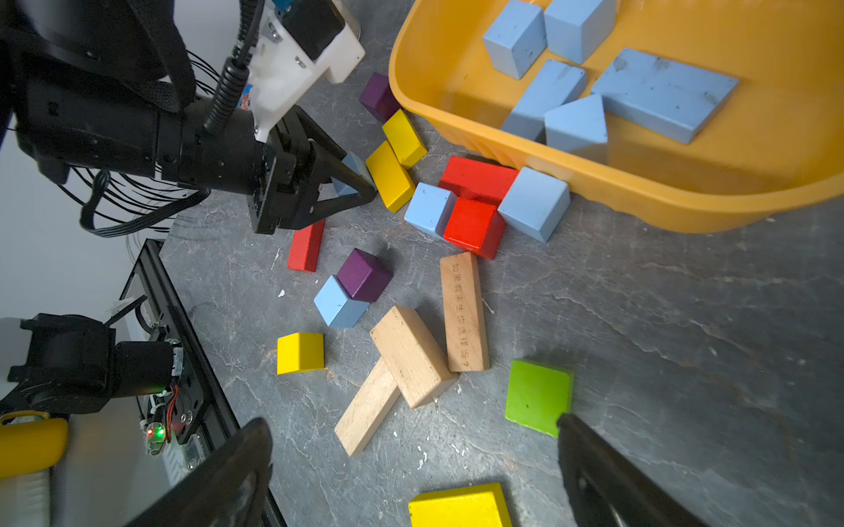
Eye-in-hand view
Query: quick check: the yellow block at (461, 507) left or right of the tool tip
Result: Right.
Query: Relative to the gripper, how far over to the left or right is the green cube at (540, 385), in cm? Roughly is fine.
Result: Right 7 centimeters.
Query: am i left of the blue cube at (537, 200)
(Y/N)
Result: Y.
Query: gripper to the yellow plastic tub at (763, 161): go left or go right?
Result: Right.
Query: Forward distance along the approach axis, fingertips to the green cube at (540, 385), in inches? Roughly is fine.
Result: About 2 inches.
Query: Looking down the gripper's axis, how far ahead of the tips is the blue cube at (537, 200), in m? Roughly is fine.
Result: About 0.11 meters.
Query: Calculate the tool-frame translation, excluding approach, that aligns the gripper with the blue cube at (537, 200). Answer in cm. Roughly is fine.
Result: Right 7 centimeters / up 4 centimeters.
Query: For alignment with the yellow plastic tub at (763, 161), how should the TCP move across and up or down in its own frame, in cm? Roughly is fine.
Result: Right 17 centimeters / up 6 centimeters.
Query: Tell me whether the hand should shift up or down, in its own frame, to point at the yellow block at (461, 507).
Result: Down.
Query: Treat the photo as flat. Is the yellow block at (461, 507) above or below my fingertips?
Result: Below.
